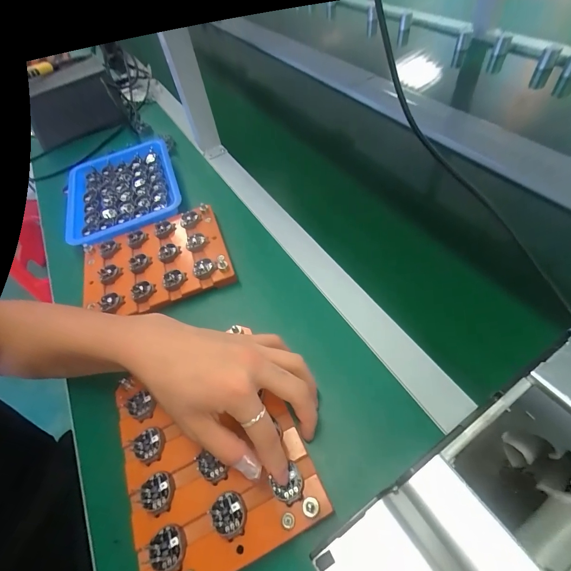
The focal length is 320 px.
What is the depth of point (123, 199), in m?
0.516
